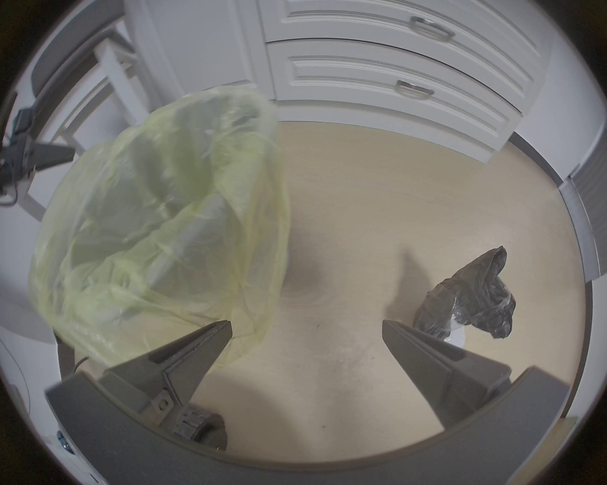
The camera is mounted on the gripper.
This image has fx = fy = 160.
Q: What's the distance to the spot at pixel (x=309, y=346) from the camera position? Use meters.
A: Estimated at 0.237 m.
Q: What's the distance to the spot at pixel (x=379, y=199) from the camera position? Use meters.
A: Estimated at 0.335 m.
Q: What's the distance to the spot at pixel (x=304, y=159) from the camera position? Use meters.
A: Estimated at 0.396 m.
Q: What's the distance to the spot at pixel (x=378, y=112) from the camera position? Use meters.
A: Estimated at 0.388 m.
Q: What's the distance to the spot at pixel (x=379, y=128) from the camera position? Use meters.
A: Estimated at 0.440 m.
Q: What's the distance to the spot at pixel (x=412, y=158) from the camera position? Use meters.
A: Estimated at 0.386 m.
